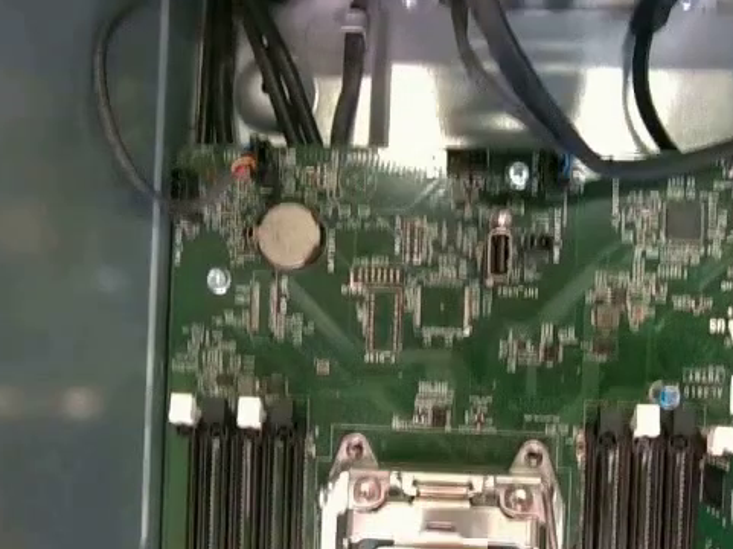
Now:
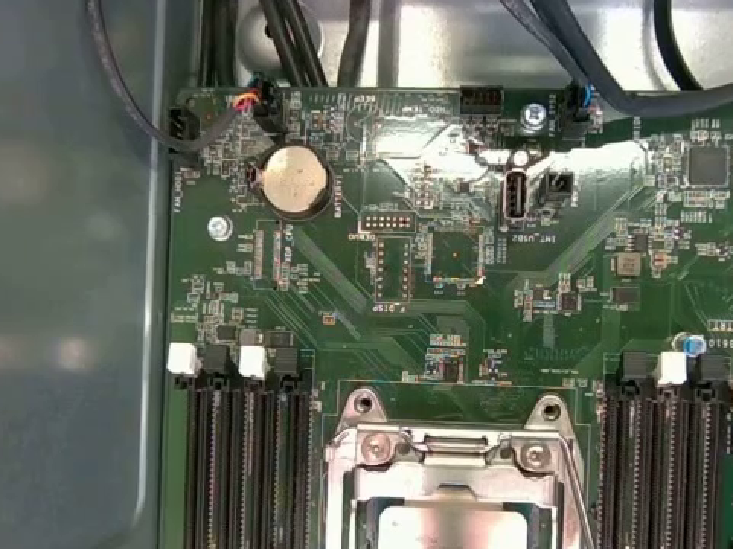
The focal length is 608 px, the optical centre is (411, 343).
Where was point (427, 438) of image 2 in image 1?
[416, 482]
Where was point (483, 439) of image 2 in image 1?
[469, 484]
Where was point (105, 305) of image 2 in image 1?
[110, 361]
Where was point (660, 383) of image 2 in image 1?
[636, 434]
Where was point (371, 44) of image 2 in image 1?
[363, 100]
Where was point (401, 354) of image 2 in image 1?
[391, 401]
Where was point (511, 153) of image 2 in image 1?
[496, 211]
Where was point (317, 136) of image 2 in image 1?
[311, 192]
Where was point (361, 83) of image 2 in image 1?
[354, 139]
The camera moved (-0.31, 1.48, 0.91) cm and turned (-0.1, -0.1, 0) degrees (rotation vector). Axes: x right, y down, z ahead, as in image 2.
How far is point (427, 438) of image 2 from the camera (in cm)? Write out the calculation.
In image 1: (416, 482)
Lens distortion: small
With the camera's turn undone = (416, 482) rotated by (0.1, 0.1, 0) degrees = (417, 481)
Shift in y = 481 - 438 = 43 px
Pixels from centre = 481 - 343 = 138 px
Depth = (focal length * move down - pixels from centre * move ahead) / shift = (608 * 1.48 - 138 * 0.91) / 43 = (899.84 - 125.58) / 43 = 774.26 / 43 = 18.0 cm
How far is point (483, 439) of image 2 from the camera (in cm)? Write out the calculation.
In image 1: (469, 484)
Lens distortion: small
With the camera's turn undone = (469, 484) rotated by (0.1, 0.1, 0) degrees = (470, 483)
Shift in y = 483 - 439 = 44 px
Pixels from centre = 483 - 343 = 140 px
Depth = (focal length * move down - pixels from centre * move ahead) / shift = (608 * 1.48 - 140 * 0.91) / 44 = (899.84 - 127.4) / 44 = 772.44 / 44 = 17.6 cm
